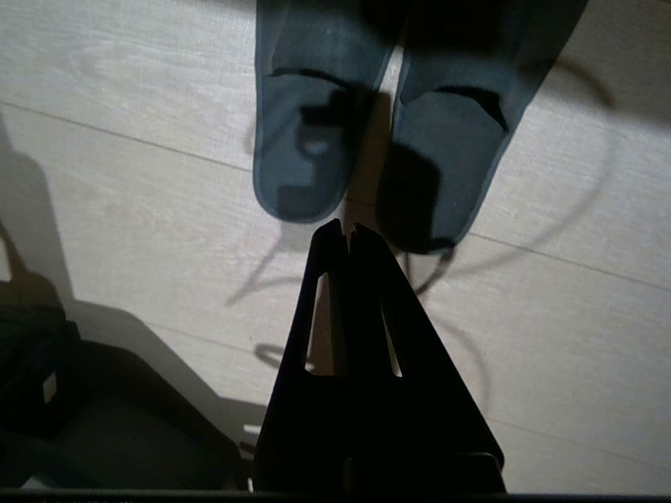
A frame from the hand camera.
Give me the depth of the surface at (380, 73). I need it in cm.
Approx. 33.8 cm.
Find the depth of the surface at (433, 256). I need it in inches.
Approx. 16.2 in.
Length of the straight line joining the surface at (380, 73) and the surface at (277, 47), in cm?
Approx. 8.8 cm.
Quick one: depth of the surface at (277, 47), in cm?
Approx. 28.5 cm.
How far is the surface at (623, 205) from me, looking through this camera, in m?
Approx. 0.378 m.
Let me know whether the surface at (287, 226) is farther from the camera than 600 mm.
Nope.
